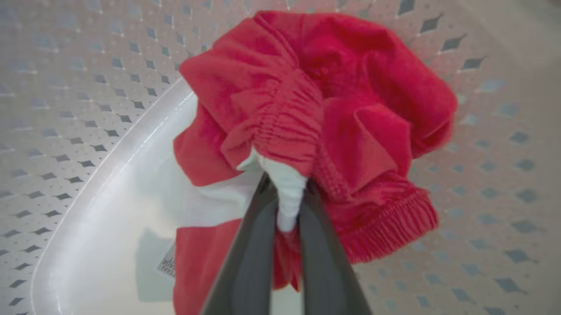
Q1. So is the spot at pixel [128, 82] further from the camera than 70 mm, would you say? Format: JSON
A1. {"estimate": true}

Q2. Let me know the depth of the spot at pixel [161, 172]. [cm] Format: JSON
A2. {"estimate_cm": 16.9}

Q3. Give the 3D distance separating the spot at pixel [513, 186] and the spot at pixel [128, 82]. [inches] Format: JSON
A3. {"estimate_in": 8.1}

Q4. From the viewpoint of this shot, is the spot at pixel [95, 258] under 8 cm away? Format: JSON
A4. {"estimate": false}

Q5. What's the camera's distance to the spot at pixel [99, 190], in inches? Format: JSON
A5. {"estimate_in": 5.9}

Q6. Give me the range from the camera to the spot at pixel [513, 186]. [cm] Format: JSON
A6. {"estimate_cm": 9.5}

